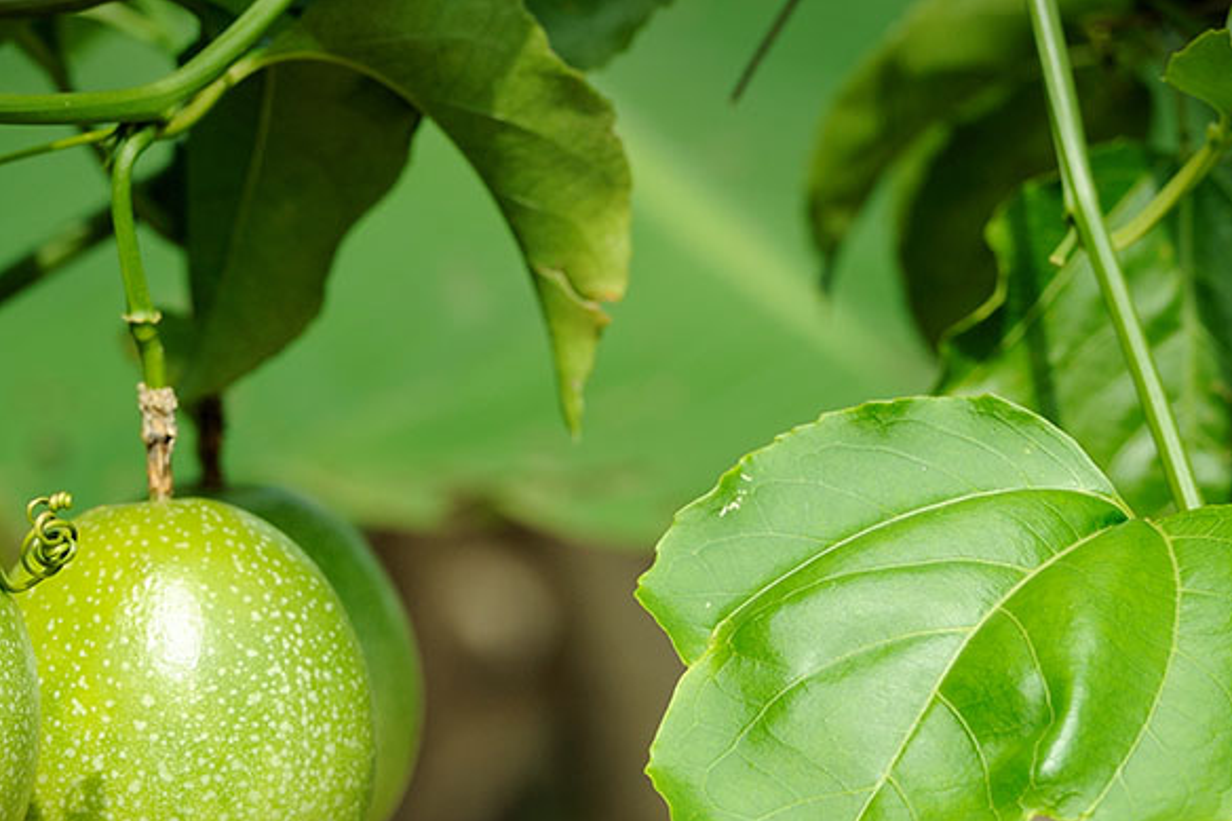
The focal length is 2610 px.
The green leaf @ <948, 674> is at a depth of 348 millimetres.
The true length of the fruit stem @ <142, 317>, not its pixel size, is 54 millimetres.
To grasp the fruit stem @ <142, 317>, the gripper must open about 5 millimetres.
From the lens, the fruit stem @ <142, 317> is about 386 millimetres away.
